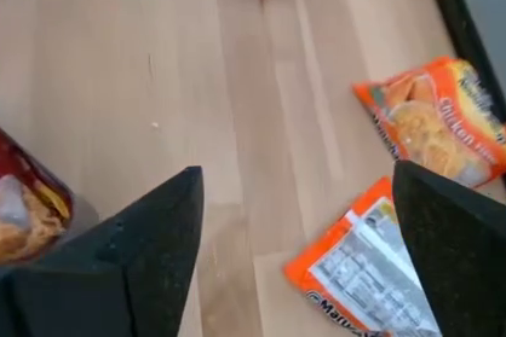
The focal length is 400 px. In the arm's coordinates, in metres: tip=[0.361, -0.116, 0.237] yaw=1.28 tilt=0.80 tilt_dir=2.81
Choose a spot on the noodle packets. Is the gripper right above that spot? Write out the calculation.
Noodle packets: pixel (437, 128)
Going straight down, the gripper lands at: (253, 267)
Offset right in the picture ≈ 0.158 m
Offset up in the picture ≈ 0.111 m
Picture right, in the arm's axes = (cos(yaw), sin(yaw)) = (cos(1.28), sin(1.28)) = (0.287, 0.958)
Picture up, in the arm's axes = (-sin(yaw), cos(yaw)) = (-0.958, 0.287)
Move = offset right × picture right + offset up × picture up = 0.158 × (0.287, 0.958) + 0.111 × (-0.958, 0.287) = (-0.061, 0.183) m
Goal = tip + move = (0.361, -0.116) + (-0.061, 0.183) = (0.300, 0.067) m
Length of the move = √((-0.061)² + 0.183²) = 0.193 m
Lined up (within 0.02 m)? 0.193 ≥ 0.02, so no
